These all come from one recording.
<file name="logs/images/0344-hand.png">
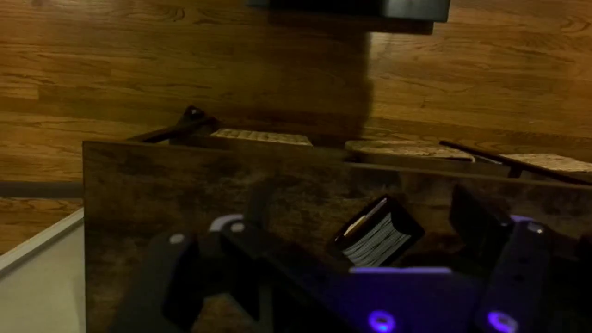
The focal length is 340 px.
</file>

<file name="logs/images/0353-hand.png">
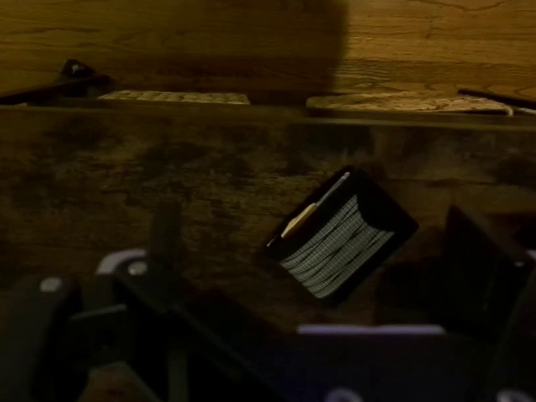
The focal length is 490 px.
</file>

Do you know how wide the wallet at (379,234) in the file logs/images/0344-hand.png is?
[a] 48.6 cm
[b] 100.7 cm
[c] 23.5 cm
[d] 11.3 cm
[d] 11.3 cm

